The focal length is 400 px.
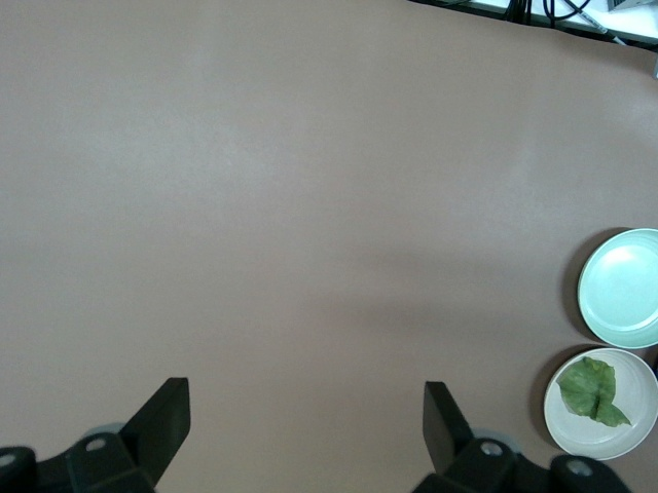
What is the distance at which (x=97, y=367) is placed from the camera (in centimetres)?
63.9

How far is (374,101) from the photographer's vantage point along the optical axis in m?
0.617

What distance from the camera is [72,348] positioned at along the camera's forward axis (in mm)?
634

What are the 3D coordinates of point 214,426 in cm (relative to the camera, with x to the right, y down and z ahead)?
(-19.6, 29.3, 65.9)

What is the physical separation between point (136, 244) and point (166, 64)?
10.99 inches

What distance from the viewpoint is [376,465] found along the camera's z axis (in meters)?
0.681

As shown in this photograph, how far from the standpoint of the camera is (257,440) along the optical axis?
665 millimetres

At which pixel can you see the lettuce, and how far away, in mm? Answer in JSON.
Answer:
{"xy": [594, 388], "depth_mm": 666}

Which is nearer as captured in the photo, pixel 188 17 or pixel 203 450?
pixel 188 17

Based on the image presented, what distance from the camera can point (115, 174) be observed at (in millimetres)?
609

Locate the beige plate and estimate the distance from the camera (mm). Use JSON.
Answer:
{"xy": [627, 430], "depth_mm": 683}

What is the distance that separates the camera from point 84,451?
0.102 metres

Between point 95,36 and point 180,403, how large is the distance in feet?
2.136

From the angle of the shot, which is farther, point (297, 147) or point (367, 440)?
point (367, 440)

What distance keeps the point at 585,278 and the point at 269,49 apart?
621mm

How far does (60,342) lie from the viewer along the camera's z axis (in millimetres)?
632

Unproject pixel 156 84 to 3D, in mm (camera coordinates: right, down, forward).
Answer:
(-265, -251, 598)
